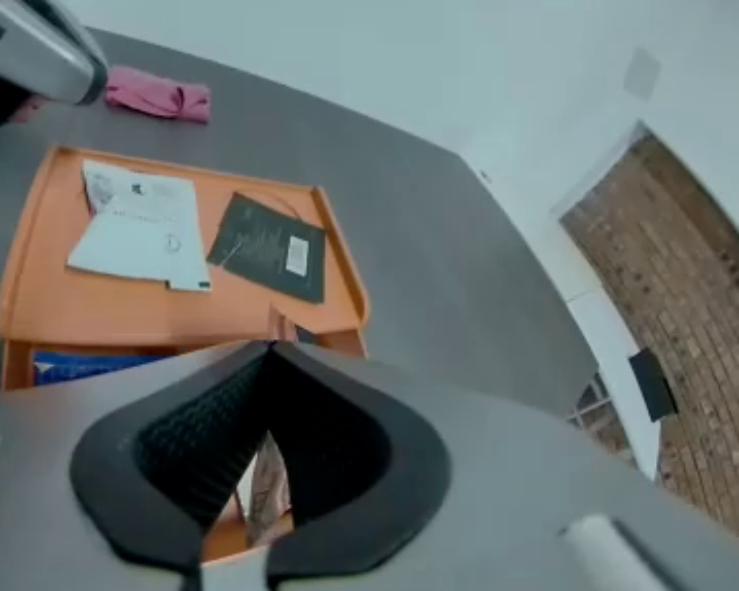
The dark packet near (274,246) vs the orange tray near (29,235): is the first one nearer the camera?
no

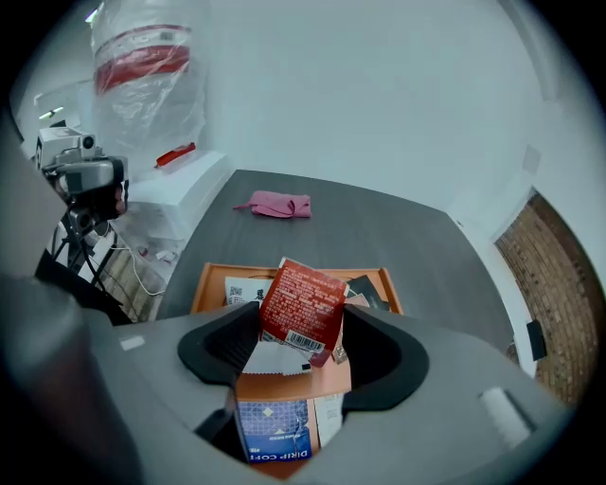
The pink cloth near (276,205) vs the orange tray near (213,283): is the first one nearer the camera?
no

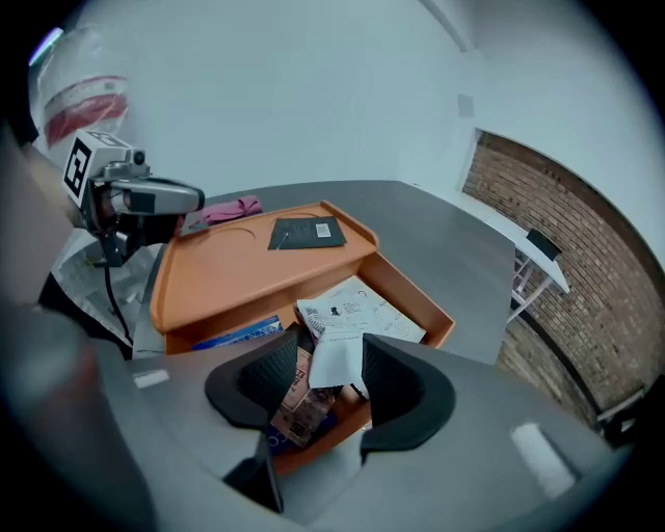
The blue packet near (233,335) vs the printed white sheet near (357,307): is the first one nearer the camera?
yes

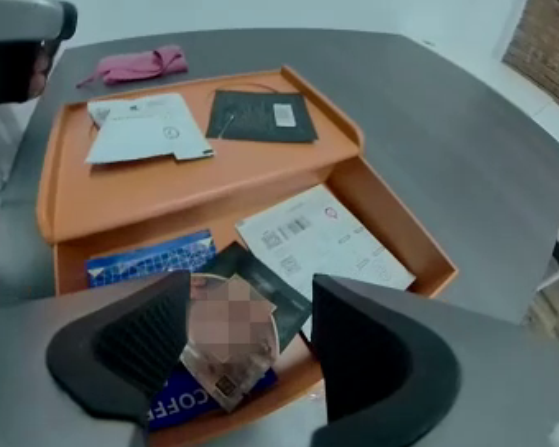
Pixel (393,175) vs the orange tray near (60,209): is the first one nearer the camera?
no

